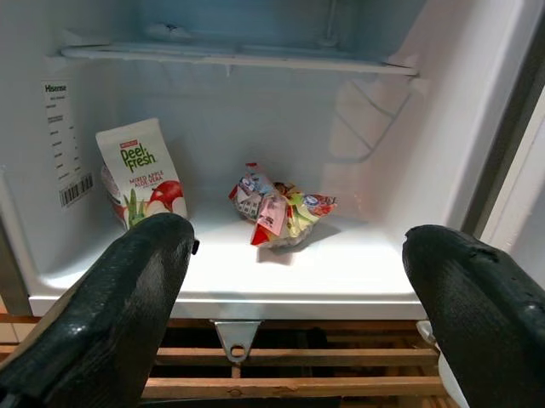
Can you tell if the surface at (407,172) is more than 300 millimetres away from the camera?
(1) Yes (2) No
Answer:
1
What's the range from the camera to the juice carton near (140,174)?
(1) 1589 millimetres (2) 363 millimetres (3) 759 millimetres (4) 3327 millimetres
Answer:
2
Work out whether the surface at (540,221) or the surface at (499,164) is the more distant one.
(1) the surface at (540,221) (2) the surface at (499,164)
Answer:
2
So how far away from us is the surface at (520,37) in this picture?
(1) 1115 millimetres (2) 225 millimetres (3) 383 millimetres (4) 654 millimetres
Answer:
2
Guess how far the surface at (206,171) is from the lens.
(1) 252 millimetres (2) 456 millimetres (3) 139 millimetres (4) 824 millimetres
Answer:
2
